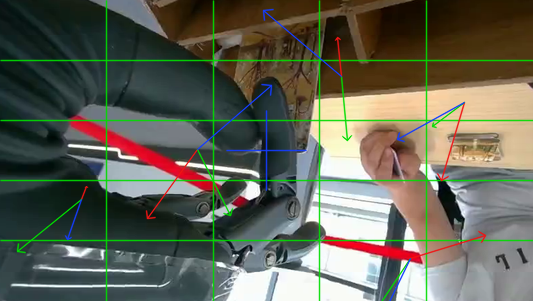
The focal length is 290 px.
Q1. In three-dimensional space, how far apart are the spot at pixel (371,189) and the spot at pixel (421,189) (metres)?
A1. Approximately 2.939 m.

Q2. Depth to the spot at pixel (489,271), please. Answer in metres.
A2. Depth: 0.637 m.

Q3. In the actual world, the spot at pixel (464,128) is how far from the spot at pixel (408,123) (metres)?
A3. Just about 0.070 m.

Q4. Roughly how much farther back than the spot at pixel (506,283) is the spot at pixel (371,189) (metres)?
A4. By about 2.756 m.

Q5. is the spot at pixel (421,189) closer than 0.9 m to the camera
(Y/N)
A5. Y.

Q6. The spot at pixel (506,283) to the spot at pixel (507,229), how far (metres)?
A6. Just about 0.118 m.

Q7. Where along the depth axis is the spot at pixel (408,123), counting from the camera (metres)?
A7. Close to 0.413 m.

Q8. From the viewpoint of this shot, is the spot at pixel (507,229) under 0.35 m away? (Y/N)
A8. N.

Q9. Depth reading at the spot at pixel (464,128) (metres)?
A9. I'd say 0.387 m.

